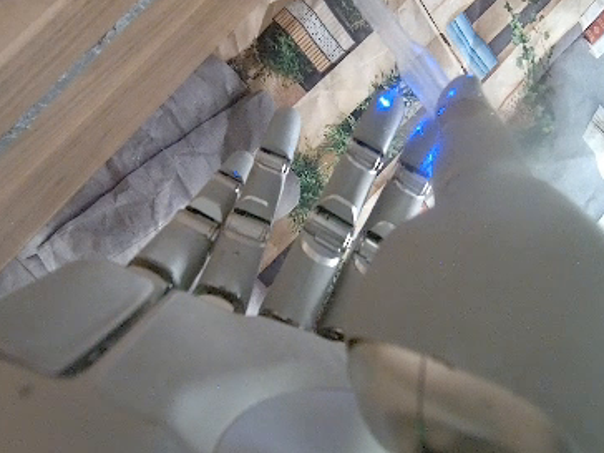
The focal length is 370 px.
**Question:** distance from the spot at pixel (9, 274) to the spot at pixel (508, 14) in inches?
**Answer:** 39.4 inches.

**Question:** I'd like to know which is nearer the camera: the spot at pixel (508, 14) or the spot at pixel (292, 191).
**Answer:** The spot at pixel (292, 191).

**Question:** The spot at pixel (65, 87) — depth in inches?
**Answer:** 13.5 inches.

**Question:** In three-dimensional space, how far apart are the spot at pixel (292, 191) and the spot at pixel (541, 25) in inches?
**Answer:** 25.2 inches.

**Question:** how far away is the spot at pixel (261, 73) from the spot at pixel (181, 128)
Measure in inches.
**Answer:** 6.3 inches.

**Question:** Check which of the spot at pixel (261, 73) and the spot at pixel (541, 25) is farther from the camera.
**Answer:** The spot at pixel (541, 25).

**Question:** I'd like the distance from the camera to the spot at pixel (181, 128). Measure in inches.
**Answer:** 24.4 inches.

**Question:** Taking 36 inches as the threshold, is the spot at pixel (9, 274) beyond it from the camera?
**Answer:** No.

